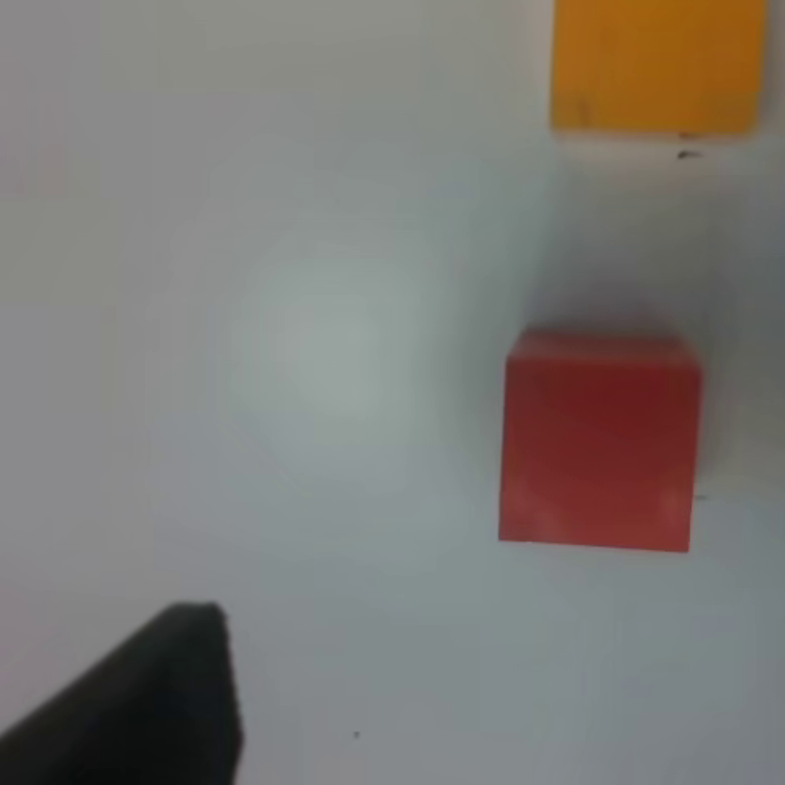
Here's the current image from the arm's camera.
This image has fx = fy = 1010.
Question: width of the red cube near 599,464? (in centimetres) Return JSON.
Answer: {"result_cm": 3.7}

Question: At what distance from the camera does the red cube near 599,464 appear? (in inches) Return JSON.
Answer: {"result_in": 7.8}

